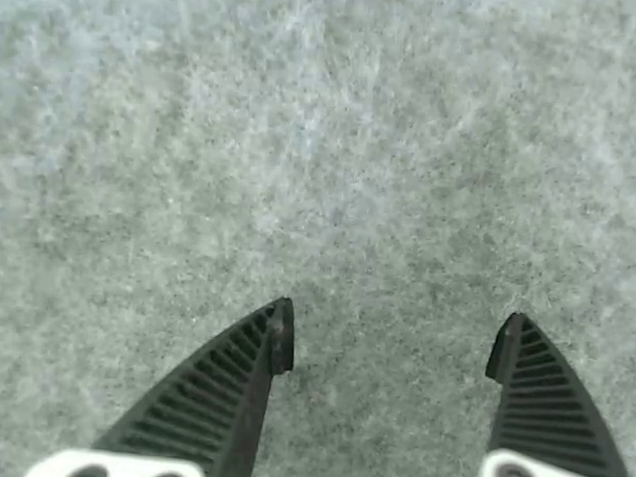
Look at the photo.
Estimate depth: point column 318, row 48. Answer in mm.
It's roughly 136 millimeters from the lens.
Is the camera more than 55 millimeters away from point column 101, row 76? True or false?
true
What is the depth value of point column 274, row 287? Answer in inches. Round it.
I'd estimate 5 inches.
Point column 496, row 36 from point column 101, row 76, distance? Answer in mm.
Around 117 millimeters, point to point.
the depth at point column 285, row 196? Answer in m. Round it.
Roughly 0.13 meters from the viewpoint.
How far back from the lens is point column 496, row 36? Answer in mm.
148 millimeters or so.
